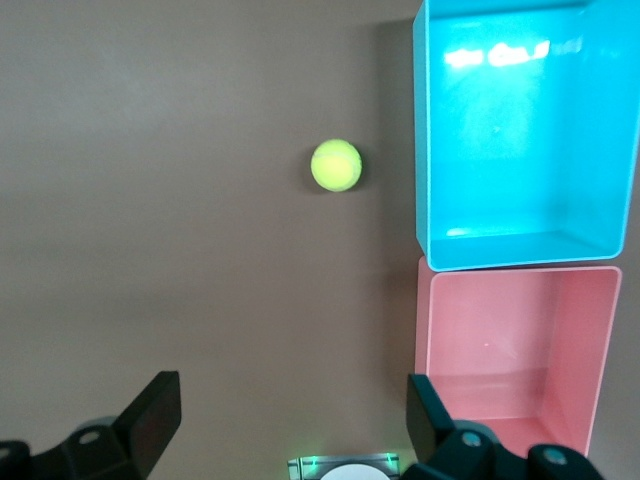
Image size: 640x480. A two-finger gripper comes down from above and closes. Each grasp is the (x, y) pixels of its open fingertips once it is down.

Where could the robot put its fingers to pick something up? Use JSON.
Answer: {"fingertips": [[307, 179], [366, 152]]}

